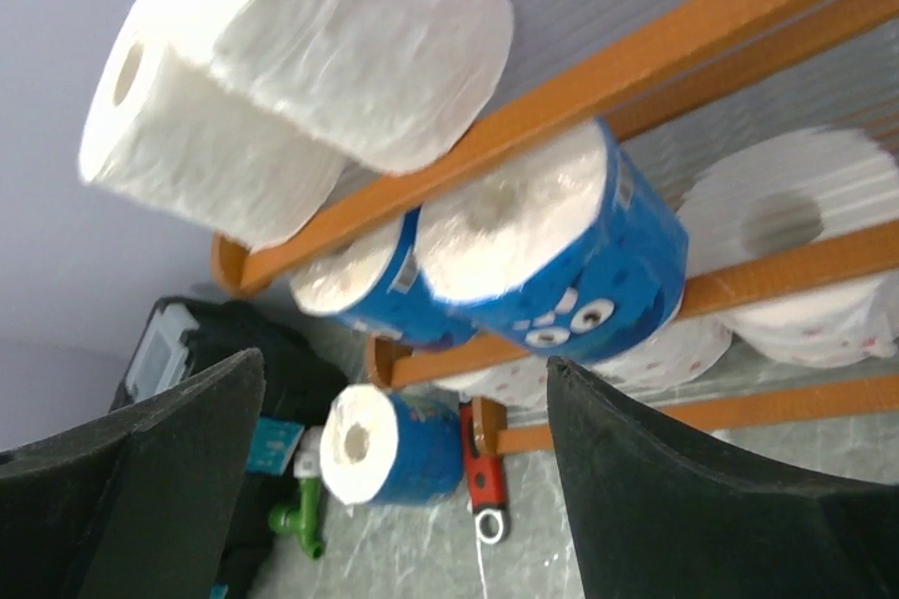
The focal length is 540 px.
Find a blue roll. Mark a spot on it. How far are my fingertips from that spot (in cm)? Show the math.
Where the fingertips would meet: pixel (400, 365), depth ≈ 14.9 cm
Blue roll: pixel (553, 243), depth ≈ 22.5 cm
Forward = object depth - fingertip depth = 22.5 - 14.9 = 7.6 cm
Right of the fingertips ≈ 6.1 cm
Down from the fingertips ≈ -4.1 cm
Straight-line distance = √(forward² + right² + down²) = √(7.6² + 6.1² + (-4.1)²) = 10.6 cm
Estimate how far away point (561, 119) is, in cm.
20.4
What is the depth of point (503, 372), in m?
0.392
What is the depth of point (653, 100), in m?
0.326
